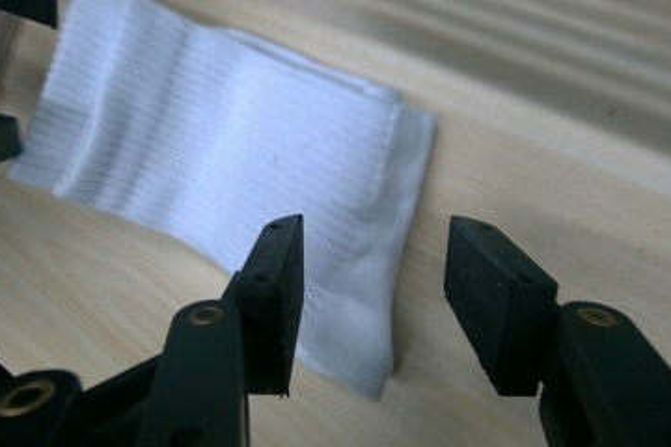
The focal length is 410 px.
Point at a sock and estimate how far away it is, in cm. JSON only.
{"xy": [217, 140], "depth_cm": 15.4}
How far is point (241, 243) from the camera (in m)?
0.147
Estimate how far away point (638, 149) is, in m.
0.118
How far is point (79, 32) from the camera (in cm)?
13.6
